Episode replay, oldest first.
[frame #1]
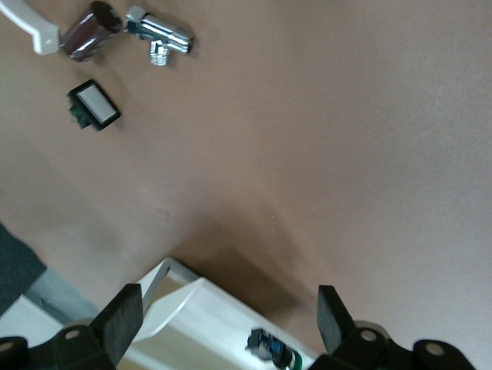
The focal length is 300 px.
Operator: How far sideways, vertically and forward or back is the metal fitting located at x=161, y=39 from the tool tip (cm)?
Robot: 6.7 cm left, 18.5 cm up, 11.4 cm forward
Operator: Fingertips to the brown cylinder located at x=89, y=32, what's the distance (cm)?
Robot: 27.0 cm
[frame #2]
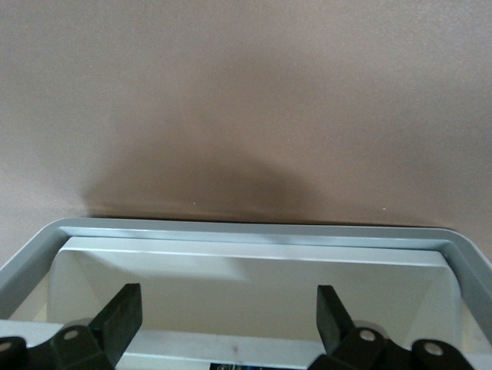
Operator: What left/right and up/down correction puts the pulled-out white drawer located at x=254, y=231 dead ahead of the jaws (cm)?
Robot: 1.4 cm right, 3.2 cm up
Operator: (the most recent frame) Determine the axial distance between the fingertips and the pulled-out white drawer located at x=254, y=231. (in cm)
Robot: 3.2 cm
